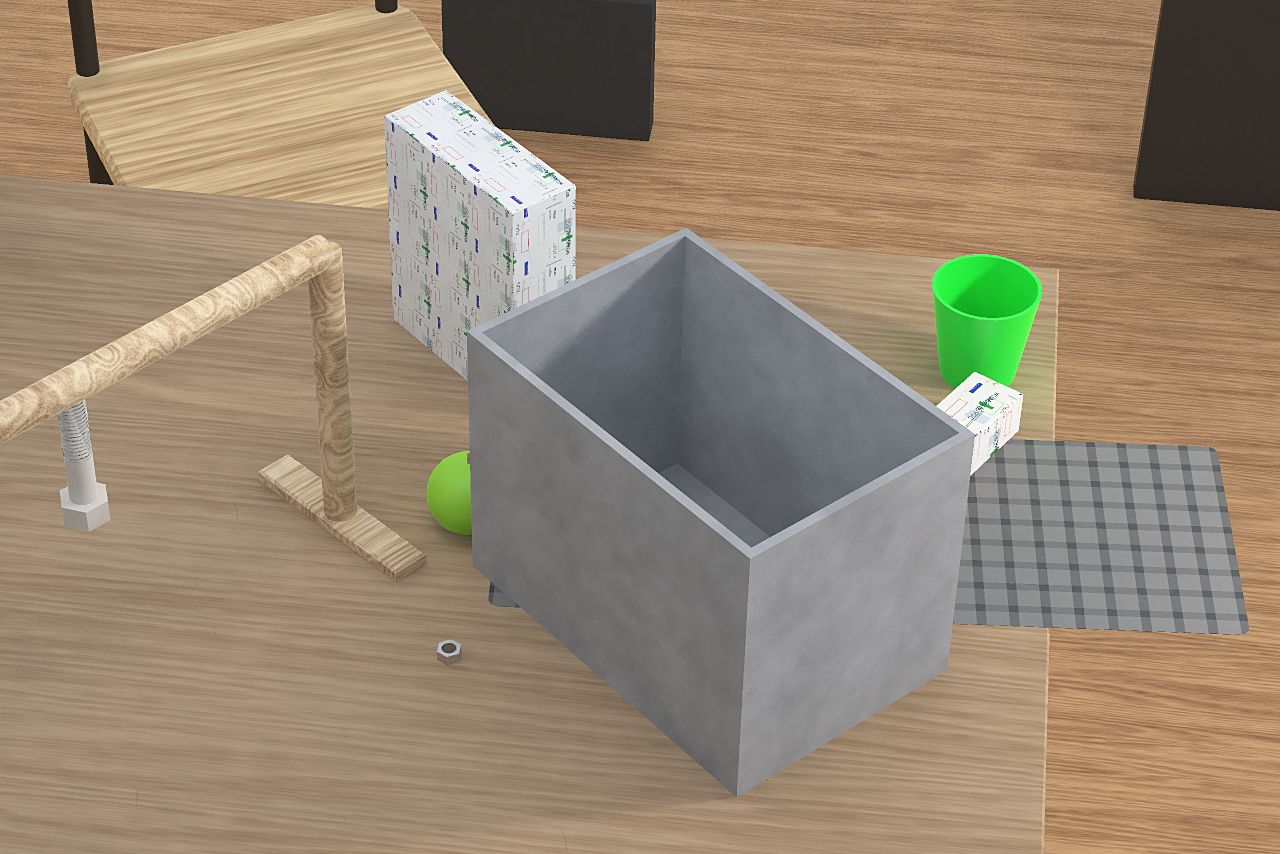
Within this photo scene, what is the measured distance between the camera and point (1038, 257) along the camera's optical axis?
4.01 m

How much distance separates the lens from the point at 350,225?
249.6cm

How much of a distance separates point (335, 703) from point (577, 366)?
299mm

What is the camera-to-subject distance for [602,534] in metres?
1.99

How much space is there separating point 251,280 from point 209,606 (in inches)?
10.72

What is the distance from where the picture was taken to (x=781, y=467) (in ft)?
7.02

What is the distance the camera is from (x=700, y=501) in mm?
2222

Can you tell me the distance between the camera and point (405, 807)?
1.98 meters

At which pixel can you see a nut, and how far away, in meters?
[449,656], 2.080 meters

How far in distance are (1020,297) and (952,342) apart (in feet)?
0.24

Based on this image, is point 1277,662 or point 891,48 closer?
point 1277,662

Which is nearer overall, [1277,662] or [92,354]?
[92,354]

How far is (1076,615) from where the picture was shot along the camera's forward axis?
2.14 m

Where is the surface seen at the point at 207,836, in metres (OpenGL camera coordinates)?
(-0.290, -0.275, -1.954)

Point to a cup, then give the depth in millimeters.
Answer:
[983, 316], 2361 millimeters

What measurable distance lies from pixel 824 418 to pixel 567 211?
28.0 cm

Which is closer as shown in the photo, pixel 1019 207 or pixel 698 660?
pixel 698 660

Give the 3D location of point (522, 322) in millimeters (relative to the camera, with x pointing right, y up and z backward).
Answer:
(-83, 74, -2048)

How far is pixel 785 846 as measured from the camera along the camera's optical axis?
6.420 ft
